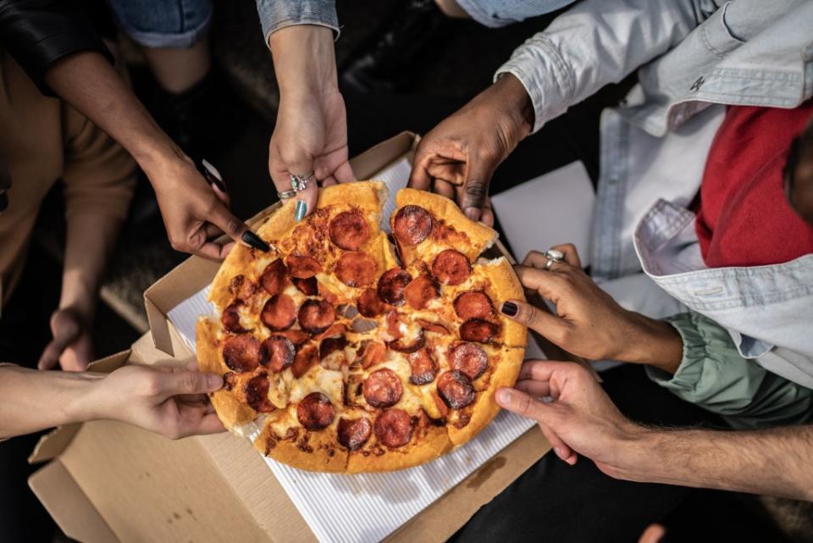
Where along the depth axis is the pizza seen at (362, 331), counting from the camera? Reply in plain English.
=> 762 mm from the camera.
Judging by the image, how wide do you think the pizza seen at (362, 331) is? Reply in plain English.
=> 310 mm, roughly.
